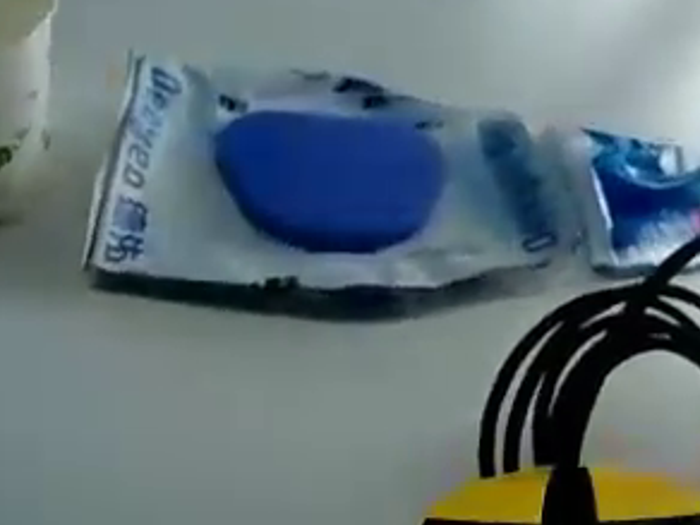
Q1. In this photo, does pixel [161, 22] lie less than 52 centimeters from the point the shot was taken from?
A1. Yes.

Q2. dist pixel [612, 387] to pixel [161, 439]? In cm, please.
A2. approx 19.5 centimeters

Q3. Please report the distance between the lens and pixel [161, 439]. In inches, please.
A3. Around 6.4 inches.

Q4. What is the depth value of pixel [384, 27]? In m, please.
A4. Its depth is about 0.320 meters.

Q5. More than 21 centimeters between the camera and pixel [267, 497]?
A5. No.

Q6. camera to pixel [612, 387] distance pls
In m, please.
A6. Close to 0.209 meters.

